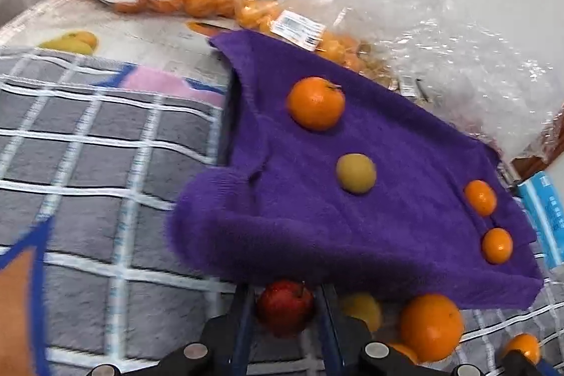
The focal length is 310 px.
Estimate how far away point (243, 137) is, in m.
0.174
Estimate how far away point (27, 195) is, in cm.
11.0
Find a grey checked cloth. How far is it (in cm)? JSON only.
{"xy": [77, 137], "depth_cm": 14.1}
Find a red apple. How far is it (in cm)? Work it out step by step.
Location: (285, 305)
Edge pixels: (265, 327), (305, 287)
Size in pixels = √((305 − 265)² + (327 − 287)²) = 57 px
Physical size ≈ 2.2 cm
Depth = focal length × physical size / size in pixels = 310 × 2.2 / 57 = 12.0 cm
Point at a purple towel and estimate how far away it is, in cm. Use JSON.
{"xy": [249, 240], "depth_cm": 12.0}
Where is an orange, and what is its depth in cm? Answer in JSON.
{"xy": [432, 326], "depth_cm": 14.4}
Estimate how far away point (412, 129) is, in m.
0.312
